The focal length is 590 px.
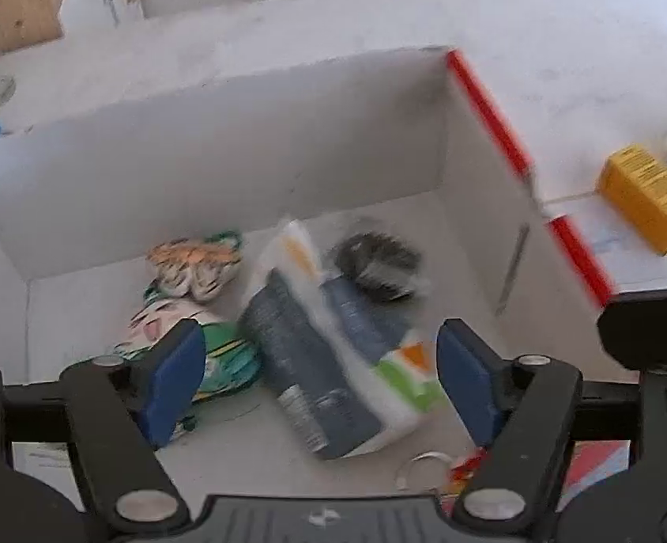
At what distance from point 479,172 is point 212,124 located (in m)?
0.140

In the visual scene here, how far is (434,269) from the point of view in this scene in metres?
0.341

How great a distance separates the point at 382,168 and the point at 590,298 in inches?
6.66

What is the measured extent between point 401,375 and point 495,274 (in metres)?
0.093

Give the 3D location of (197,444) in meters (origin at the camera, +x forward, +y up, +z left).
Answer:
(0.285, -0.088, 0.067)

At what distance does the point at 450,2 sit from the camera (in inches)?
20.39

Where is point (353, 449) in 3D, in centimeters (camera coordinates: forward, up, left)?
(26.0, -8.1, -0.9)

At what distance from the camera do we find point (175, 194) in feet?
1.067

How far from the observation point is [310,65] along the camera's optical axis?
0.932 feet

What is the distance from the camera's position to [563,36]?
1.585ft

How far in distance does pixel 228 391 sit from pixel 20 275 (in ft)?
0.546

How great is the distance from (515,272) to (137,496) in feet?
0.802

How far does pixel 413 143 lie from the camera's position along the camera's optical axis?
1.105ft

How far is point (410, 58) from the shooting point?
0.291 metres

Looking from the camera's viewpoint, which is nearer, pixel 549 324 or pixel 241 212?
pixel 549 324

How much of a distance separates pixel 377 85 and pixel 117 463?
0.264m

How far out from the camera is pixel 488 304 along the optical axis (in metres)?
0.324

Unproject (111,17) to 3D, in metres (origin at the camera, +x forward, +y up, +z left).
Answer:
(0.797, 0.379, 0.340)

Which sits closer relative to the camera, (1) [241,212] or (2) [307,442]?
(2) [307,442]

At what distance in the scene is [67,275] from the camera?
0.348 m

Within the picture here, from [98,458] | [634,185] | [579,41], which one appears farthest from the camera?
[579,41]

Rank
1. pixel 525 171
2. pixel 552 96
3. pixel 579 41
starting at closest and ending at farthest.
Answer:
pixel 525 171, pixel 552 96, pixel 579 41
